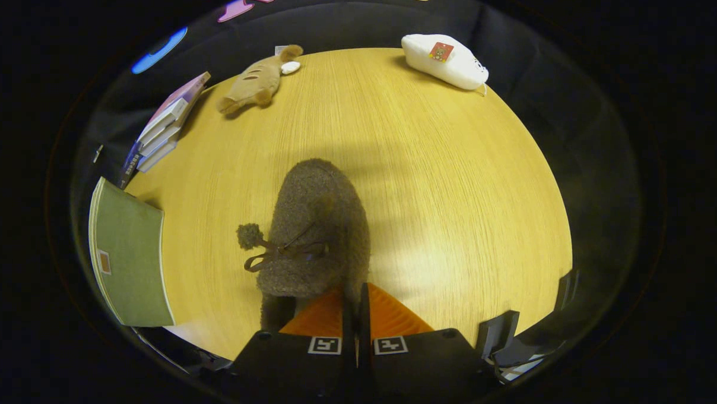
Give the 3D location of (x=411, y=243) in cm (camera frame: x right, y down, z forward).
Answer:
(5.7, 5.1, 20.0)

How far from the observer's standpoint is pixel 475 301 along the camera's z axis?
168mm

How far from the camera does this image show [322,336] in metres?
0.070

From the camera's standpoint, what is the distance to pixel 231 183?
0.806 ft

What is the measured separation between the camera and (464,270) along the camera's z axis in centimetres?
18.4

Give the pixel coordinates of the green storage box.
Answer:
(129,255)

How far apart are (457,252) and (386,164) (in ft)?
0.482

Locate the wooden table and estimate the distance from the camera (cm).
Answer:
[449,195], 21.6 cm

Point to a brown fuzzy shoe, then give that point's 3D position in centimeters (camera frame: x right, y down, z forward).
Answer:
(321,226), at (-2.8, 2.1, 14.9)

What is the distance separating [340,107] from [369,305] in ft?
1.000

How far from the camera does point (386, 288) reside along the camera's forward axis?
185mm

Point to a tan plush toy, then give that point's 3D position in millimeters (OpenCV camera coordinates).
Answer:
(256, 82), at (-193, -261, 263)

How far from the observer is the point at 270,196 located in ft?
0.758

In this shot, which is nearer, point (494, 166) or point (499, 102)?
point (494, 166)

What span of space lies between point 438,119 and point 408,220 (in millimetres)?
190

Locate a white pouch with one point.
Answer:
(446, 63)

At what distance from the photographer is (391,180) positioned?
0.227 m

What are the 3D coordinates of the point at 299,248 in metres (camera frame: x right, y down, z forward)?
(-0.046, 0.040, 0.142)

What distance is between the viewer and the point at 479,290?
6.81 inches

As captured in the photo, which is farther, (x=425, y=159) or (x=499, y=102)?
(x=499, y=102)

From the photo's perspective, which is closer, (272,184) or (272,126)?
(272,184)

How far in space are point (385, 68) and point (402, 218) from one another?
37.8 cm
